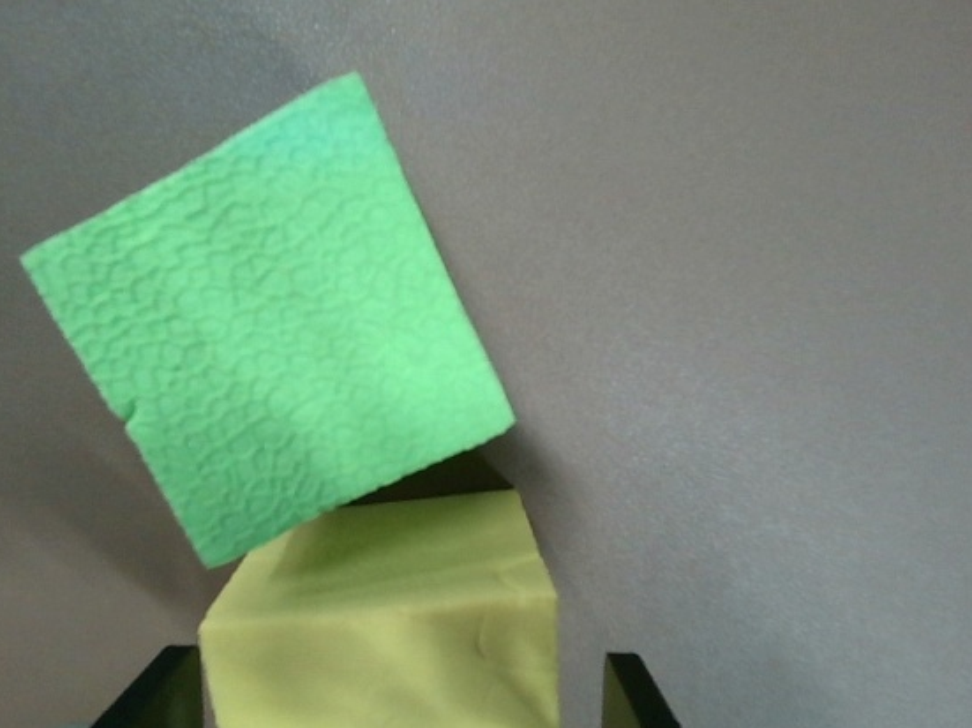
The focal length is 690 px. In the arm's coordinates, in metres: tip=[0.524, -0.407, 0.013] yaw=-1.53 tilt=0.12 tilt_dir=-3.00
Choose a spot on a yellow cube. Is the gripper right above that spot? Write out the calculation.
Yellow cube: at (388, 704)
Where the gripper would land: (403, 687)
Error right in the image ≈ 0.000 m
Error up in the image ≈ 0.023 m, after correcting for the viewing angle (in raw pixels, the point is below the landing spot)
Image right, in the arm's axes = (cos(yaw), sin(yaw)) = (cos(-1.53), sin(-1.53)) = (0.041, -0.999)
Image up, in the arm's axes = (-sin(yaw), cos(yaw)) = (0.999, 0.041)
Move = error right × image right + error up × image up = 0.000 × (0.041, -0.999) + 0.023 × (0.999, 0.041) = (0.023, 0.001) m
Target = tip + move = (0.524, -0.407) + (0.023, 0.001) = (0.547, -0.406) m
Distance to move = √(0.023² + 0.001²) = 0.023 m
Lined up (within 0.02 m)? 0.023 ≥ 0.02, so no
